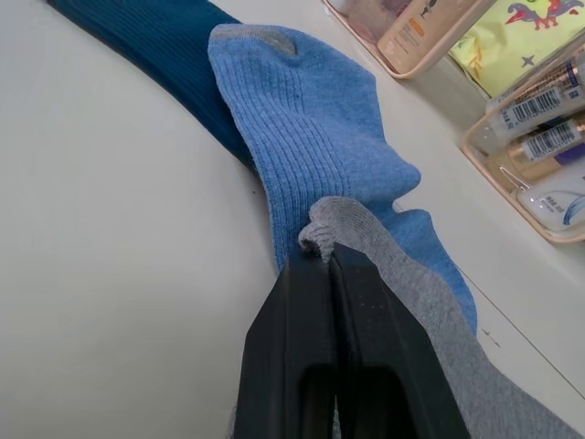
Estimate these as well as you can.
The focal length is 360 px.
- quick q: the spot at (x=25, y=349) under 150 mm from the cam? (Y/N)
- Y
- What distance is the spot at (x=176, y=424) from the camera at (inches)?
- 3.3 in
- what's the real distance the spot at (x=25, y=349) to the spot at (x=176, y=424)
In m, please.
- 0.038 m
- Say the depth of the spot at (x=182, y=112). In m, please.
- 0.145 m
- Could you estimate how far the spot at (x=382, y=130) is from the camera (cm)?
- 17.9 cm
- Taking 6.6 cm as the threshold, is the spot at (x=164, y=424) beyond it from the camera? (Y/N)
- Y
